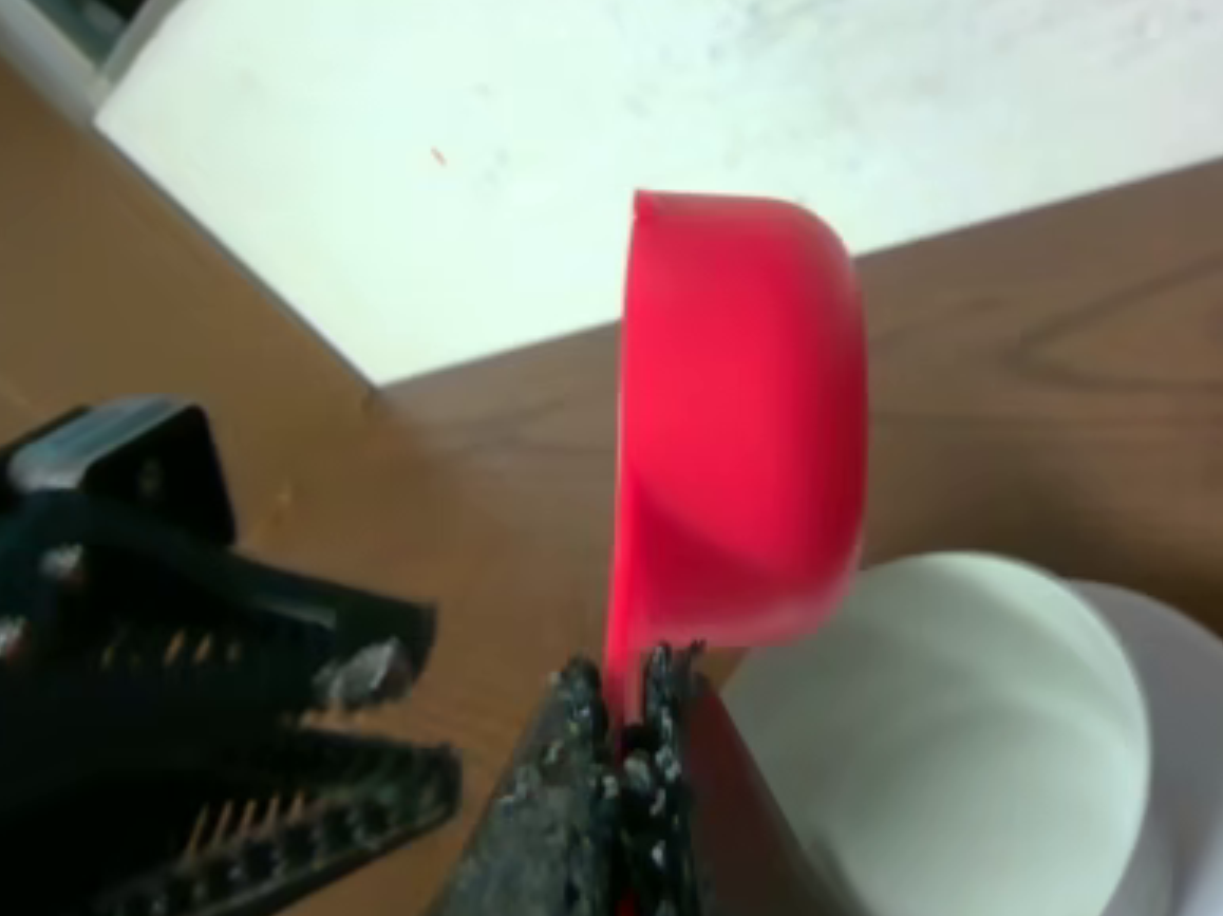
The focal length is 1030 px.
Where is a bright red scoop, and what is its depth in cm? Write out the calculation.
Position in the image: (746, 362)
Edge pixels: (730, 644), (755, 201)
Size in pixels = √((755 - 730)² + (644 - 201)²) = 444 px
Actual size ≈ 4.7 cm
Distance from the camera = focal length × actual size / size in pixels = 1030 × 4.7 / 444 = 10.9 cm
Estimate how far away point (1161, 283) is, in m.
0.41
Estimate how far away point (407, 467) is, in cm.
83.2
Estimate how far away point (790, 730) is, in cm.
29.2
